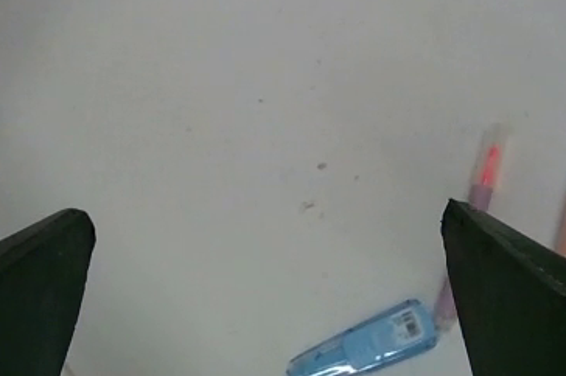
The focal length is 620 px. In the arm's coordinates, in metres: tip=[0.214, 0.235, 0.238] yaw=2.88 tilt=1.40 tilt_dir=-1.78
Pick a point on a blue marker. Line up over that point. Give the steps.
Blue marker: pixel (363, 345)
Where the gripper would land: (408, 357)
Error right in the picture ≈ -0.023 m
Error up in the picture ≈ 0.007 m
Picture right, in the arm's axes = (cos(yaw), sin(yaw)) = (cos(2.88), sin(2.88)) = (-0.966, 0.259)
Picture up, in the arm's axes = (-sin(yaw), cos(yaw)) = (-0.259, -0.966)
Move = error right × picture right + error up × picture up = -0.023 × (-0.966, 0.259) + 0.007 × (-0.259, -0.966) = (0.020, -0.013) m
Goal = tip + move = (0.214, 0.235) + (0.020, -0.013) = (0.234, 0.222) m
Length of the move = √(0.020² + (-0.013)²) = 0.024 m
Lined up before the move (within 0.02 m)? 0.024 ≥ 0.02, so no
